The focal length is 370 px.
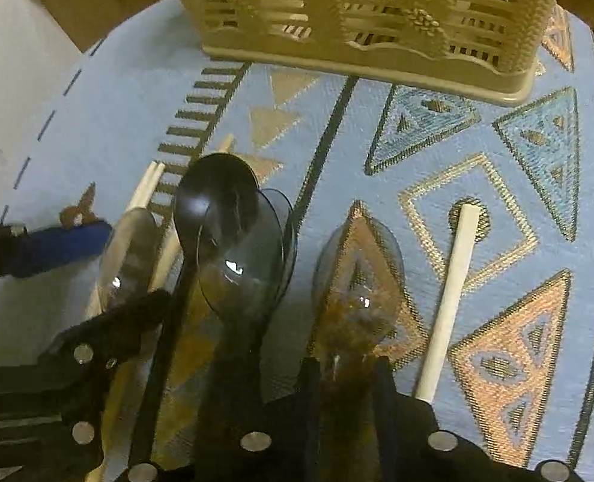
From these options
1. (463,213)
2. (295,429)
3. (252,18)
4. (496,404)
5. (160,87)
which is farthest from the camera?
(160,87)

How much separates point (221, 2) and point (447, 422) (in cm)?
21.0

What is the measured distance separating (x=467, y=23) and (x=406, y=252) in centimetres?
9.6

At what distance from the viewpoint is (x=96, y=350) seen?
10.9cm

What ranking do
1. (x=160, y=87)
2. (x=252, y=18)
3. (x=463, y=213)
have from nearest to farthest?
1. (x=463, y=213)
2. (x=252, y=18)
3. (x=160, y=87)

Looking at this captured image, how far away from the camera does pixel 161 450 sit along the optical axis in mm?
132

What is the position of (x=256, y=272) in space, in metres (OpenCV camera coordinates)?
(-0.015, 0.011, 0.136)

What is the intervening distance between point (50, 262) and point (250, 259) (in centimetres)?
9.4

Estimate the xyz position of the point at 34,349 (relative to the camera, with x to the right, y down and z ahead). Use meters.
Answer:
(-0.155, 0.055, 0.168)

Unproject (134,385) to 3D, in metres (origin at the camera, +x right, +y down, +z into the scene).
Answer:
(-0.074, 0.061, 0.144)

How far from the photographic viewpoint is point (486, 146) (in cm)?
14.0

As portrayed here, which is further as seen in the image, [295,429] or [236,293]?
[236,293]

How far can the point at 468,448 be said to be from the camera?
6.8 cm

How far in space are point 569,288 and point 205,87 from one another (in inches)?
7.96

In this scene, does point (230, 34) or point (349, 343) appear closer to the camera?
point (349, 343)

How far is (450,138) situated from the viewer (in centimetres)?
14.5

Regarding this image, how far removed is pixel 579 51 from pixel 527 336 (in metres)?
0.170

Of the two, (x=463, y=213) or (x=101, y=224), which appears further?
(x=101, y=224)

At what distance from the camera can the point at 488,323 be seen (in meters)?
0.117

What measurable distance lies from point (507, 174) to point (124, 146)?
198mm

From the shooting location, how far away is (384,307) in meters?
0.129

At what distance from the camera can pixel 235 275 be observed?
0.440ft

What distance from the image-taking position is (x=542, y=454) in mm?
95
